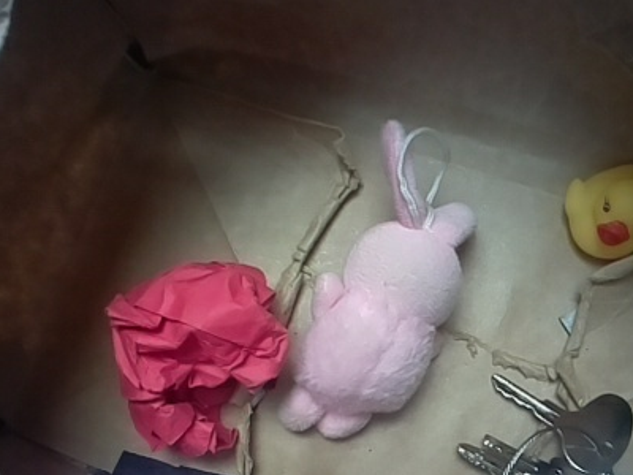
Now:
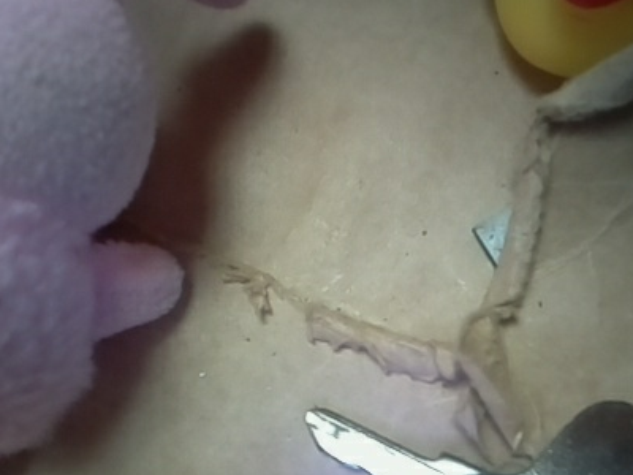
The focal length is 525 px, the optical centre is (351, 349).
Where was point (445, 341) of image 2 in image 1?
[550, 364]
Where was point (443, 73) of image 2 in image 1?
[545, 251]
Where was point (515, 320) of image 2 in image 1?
[577, 356]
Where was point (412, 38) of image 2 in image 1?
[531, 234]
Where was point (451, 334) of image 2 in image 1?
[552, 362]
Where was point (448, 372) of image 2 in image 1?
[553, 376]
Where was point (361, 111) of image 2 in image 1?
[511, 267]
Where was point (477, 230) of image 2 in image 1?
[560, 318]
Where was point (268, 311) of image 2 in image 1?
[475, 352]
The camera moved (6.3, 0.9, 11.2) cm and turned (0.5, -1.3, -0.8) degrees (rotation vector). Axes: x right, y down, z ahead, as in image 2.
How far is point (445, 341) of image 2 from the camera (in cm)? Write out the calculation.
In image 1: (550, 364)
Lens distortion: small
With the camera's turn undone = (550, 364) rotated by (-0.5, 1.3, 0.8) degrees = (564, 372)
Parallax in x = 564 − 445 = 119 px
Pixels from centre = 564 − 351 = 213 px
Depth = (focal length × move right − pixels from centre × move ahead) / parallax = (525 × 6.3 − 213 × 11.2) / 119 = (3307.5 − 2385.6) / 119 = 921.9 / 119 = 7.7 cm
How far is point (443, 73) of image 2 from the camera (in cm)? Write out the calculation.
In image 1: (545, 251)
Lens distortion: too large to triangulate
Estimated depth ≈ 8.1 cm
